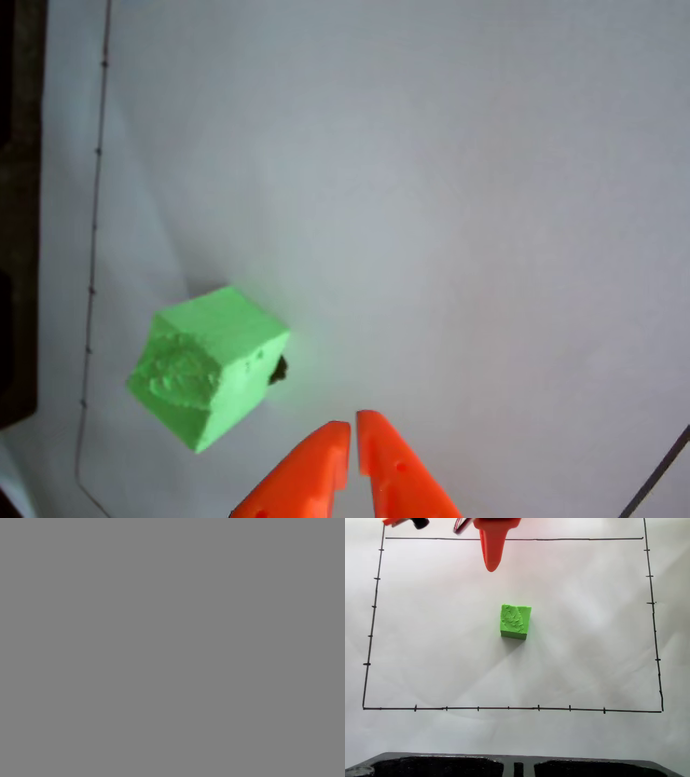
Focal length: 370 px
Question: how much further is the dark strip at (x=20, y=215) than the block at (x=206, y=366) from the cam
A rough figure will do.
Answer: 7 centimetres.

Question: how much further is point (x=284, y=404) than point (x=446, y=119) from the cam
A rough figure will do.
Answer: 4 centimetres.

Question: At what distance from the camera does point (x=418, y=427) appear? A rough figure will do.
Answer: 12 centimetres.

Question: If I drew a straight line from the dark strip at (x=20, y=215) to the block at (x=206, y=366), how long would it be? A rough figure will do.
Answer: 15 centimetres.

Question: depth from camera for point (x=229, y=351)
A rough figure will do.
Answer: 11 centimetres.

